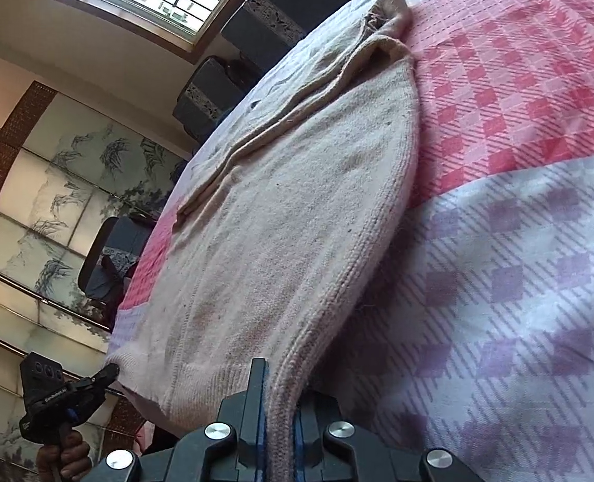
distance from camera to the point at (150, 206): 2.12 m
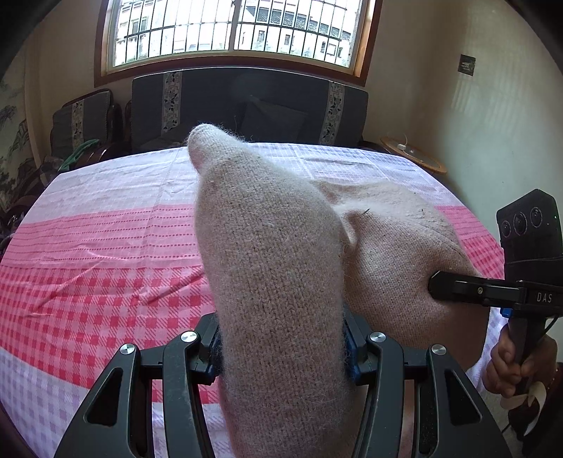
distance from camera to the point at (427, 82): 1.19 m
